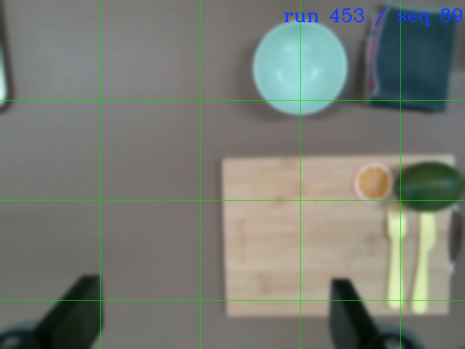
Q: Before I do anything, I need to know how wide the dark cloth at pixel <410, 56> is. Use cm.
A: 11.8 centimeters
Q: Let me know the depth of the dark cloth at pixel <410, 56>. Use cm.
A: 52.7 centimeters
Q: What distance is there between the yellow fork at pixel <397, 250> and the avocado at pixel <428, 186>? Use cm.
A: 11.9 centimeters
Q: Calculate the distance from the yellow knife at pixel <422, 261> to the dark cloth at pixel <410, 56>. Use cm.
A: 29.1 centimeters
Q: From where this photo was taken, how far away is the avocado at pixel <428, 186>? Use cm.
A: 49.1 centimeters
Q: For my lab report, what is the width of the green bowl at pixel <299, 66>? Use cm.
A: 12.1 centimeters
